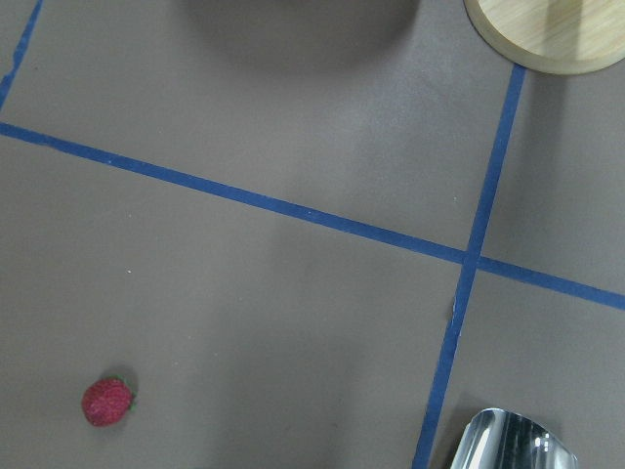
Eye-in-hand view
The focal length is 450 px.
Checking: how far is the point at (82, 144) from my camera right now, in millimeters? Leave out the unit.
360
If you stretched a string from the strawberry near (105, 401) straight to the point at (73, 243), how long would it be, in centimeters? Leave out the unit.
12.2
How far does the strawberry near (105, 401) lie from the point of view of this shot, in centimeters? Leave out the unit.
30.3
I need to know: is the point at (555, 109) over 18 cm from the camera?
yep
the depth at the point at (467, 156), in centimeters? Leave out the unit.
34.0
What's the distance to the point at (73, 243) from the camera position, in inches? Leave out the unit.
13.6
